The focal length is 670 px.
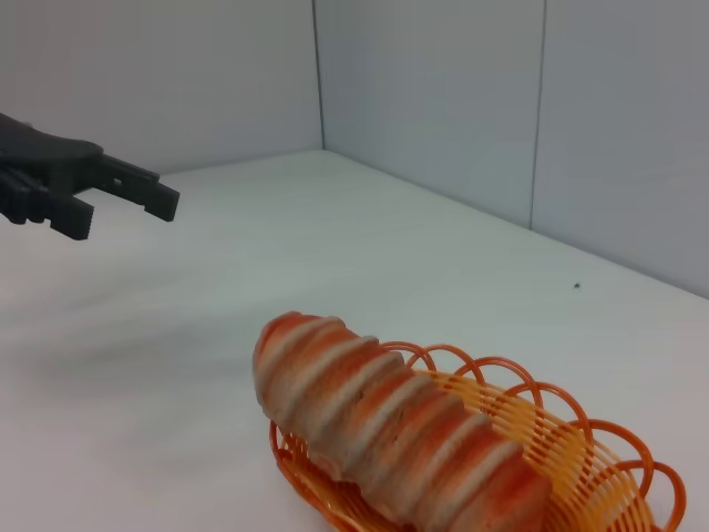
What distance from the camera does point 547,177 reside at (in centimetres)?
59.6

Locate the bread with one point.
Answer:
[378,416]

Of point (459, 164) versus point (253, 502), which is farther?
point (459, 164)

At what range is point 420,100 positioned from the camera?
73.2 cm

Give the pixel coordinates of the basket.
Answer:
(576, 443)

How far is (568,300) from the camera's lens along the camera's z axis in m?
0.491

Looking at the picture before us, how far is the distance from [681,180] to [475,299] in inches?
6.57

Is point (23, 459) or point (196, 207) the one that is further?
point (196, 207)

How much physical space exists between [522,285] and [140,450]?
11.91 inches

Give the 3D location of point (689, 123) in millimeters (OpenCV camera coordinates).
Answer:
(223, -98, 462)

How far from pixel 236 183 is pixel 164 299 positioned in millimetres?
328

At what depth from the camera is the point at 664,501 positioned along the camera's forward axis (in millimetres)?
303

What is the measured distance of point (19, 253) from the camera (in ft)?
2.107

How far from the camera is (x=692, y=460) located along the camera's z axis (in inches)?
12.89

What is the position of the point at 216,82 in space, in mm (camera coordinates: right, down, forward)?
(-188, -240, 873)

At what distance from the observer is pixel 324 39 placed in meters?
0.886

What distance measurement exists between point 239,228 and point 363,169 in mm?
244

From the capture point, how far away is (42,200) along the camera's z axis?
0.363 meters

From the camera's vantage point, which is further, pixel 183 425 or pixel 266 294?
pixel 266 294
